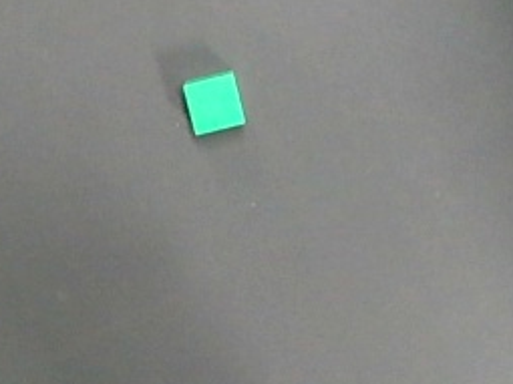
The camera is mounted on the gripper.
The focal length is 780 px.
How wide is the green cube at [216, 109], so I know how far to open the claw?
(A) 22 mm
(B) 37 mm
Answer:
B
